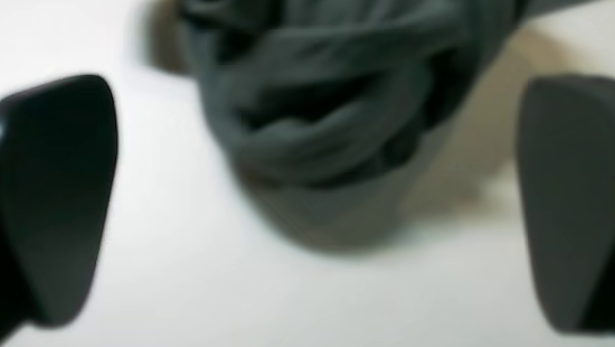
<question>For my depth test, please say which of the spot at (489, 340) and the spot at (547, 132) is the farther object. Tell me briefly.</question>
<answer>I'd go with the spot at (489, 340).</answer>
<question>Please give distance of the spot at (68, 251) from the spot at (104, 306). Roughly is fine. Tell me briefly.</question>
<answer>About 123mm, straight-line.</answer>
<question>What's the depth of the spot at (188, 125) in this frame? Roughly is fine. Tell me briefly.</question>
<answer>229mm from the camera.</answer>
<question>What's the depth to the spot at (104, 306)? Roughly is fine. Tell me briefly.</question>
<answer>It's 203mm away.</answer>
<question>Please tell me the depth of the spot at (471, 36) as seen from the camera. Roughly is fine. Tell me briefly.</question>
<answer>The spot at (471, 36) sits about 178mm away.</answer>
